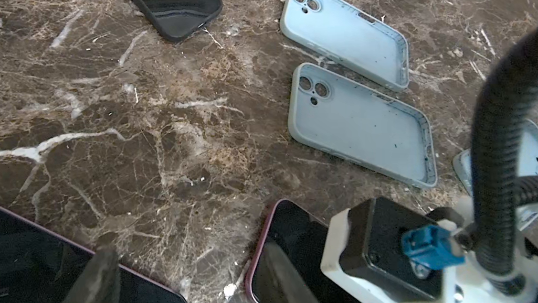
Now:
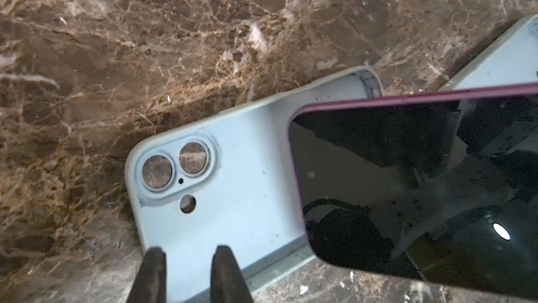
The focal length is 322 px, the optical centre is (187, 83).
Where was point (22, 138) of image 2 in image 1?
[230, 135]
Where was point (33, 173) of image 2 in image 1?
[234, 151]
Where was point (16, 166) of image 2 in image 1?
[228, 146]
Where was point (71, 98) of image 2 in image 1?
[249, 121]
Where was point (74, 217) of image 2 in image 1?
[252, 177]
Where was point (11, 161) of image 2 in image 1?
[225, 144]
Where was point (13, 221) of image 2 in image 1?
[227, 171]
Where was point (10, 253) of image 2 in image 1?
[226, 186]
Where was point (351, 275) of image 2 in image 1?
hidden
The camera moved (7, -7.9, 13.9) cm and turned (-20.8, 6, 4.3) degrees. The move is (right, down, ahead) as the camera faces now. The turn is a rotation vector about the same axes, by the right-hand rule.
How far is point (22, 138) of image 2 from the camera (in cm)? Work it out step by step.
Same point in image 1: (230, 135)
Lens distortion: small
With the camera's turn undone = (230, 135) rotated by (20.8, -6, -4.3) degrees = (195, 15)
Parallax in x = 195 - 22 = 173 px
Pixels from centre = 195 - 187 = 8 px
Depth = (focal length · move right - pixels from centre · move ahead) / parallax = (322 · 7 - 8 · 13.9) / 173 = (2254 - 111.2) / 173 = 2142.8 / 173 = 12.4 cm
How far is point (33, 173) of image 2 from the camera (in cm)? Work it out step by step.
Same point in image 1: (234, 151)
Lens distortion: small, but non-square pixels can throw off triangulation
Estimated depth ≈ 12.5 cm
